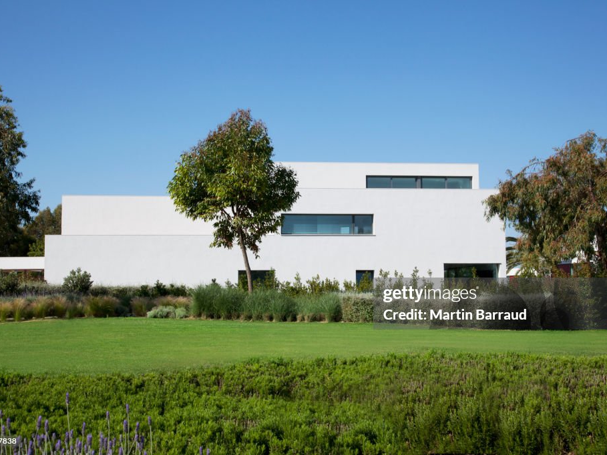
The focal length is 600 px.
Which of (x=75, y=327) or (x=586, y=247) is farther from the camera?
(x=586, y=247)

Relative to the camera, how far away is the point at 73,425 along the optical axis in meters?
5.17

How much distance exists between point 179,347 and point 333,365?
434 cm

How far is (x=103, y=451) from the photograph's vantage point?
418 centimetres

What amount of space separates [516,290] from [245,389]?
13451 millimetres

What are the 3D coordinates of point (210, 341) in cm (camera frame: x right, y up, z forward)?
(-193, -235, 1249)

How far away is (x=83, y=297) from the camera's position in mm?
21962

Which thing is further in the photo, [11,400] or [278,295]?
[278,295]

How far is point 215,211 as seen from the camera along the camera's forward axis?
22.3 metres

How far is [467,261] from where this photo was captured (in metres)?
33.2

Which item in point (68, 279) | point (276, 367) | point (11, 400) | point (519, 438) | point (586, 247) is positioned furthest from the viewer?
point (68, 279)

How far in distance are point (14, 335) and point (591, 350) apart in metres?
12.4

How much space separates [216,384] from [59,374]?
211 cm

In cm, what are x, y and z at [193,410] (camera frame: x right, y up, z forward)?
(-100, -167, 550)

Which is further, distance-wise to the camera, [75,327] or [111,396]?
[75,327]

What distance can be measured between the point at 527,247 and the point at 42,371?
17776mm

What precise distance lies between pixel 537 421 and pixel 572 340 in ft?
30.3

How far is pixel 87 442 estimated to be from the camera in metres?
3.22

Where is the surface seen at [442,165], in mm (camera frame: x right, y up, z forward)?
(9109, 4095, 39580)

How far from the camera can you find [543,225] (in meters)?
20.7

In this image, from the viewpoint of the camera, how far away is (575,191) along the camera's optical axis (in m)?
20.1

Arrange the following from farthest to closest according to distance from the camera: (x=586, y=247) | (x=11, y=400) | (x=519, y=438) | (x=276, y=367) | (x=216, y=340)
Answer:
(x=586, y=247), (x=216, y=340), (x=276, y=367), (x=11, y=400), (x=519, y=438)

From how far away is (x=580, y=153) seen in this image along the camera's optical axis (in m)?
20.3
